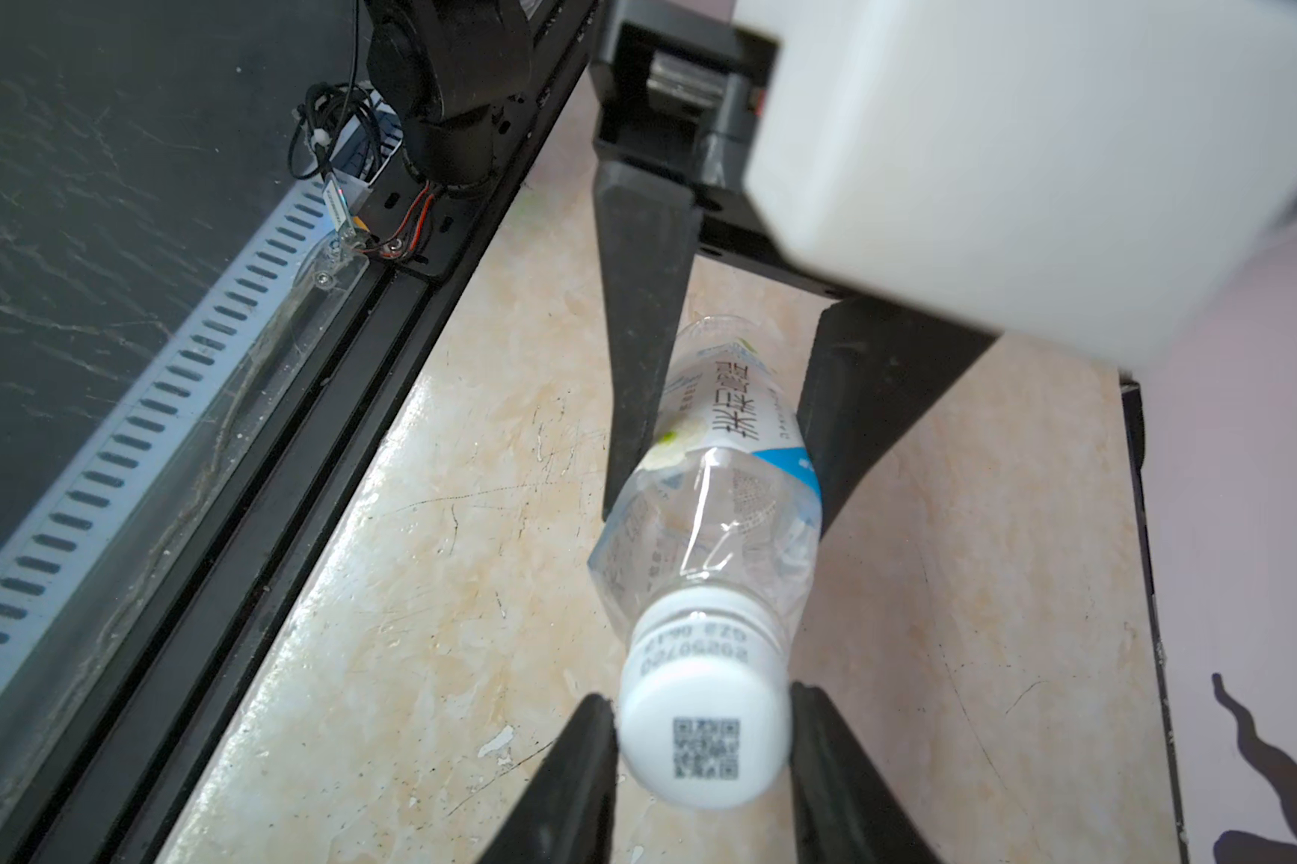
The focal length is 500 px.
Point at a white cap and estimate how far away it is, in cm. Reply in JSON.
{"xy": [703, 738], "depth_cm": 8.3}
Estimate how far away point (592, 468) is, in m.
0.371
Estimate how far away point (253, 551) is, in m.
0.291
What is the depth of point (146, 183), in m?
0.334
